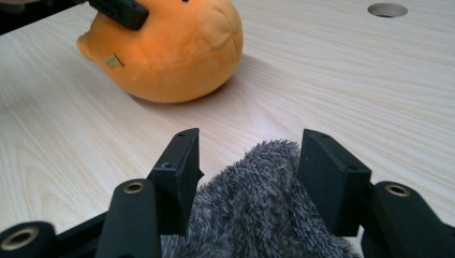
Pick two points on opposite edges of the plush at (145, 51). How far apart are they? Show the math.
Actual span ≈ 14.9 cm
Edges: (81, 51), (241, 51)
Apparent span = 241 - 81 = 160 px
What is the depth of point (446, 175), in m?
0.161
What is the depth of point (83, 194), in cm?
18.8
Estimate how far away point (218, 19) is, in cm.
18.6
